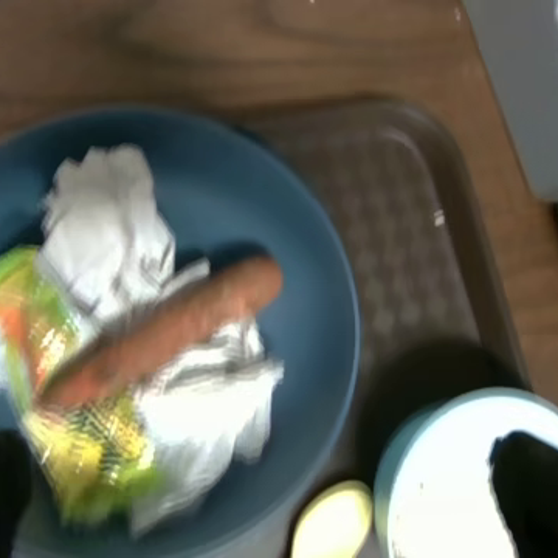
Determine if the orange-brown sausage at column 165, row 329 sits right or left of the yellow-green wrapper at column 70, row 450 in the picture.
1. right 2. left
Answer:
1. right
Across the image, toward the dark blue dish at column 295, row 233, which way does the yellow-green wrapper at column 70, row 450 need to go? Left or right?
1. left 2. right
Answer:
2. right
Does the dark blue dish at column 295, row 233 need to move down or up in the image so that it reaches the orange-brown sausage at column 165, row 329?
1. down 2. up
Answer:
1. down
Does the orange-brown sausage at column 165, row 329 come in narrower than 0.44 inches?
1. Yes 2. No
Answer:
2. No
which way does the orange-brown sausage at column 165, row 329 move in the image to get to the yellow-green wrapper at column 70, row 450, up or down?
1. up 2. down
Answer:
2. down
